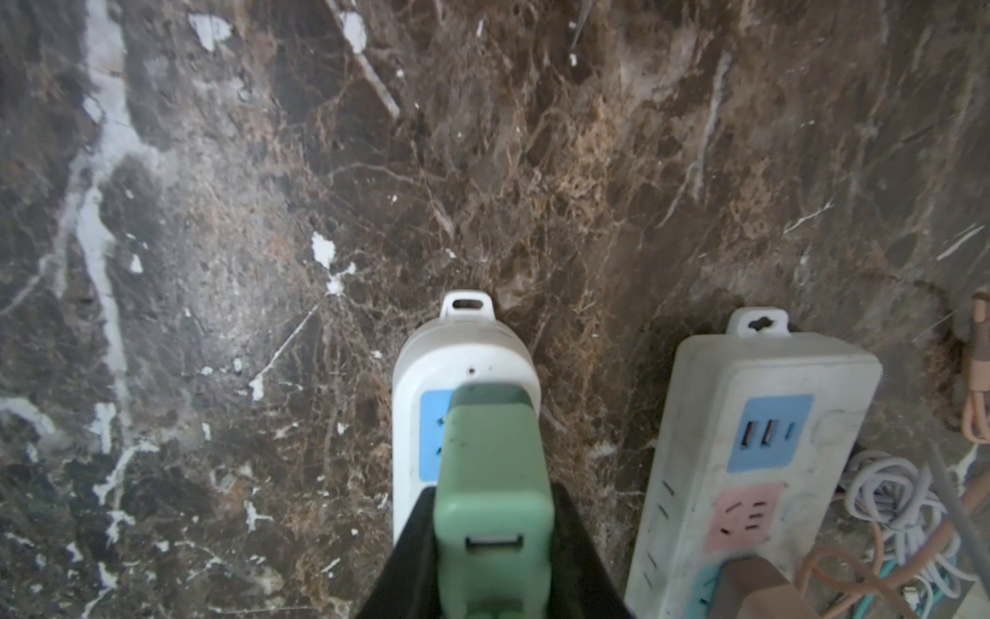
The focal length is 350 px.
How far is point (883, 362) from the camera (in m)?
0.187
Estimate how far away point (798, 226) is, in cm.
15.2
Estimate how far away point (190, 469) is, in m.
0.135
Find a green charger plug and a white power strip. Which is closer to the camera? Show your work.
Green charger plug: at (493, 508), depth ≈ 7.1 cm
White power strip: at (771, 392), depth ≈ 13.7 cm
Compare the depths: 7.1 < 13.7
Closer: green charger plug
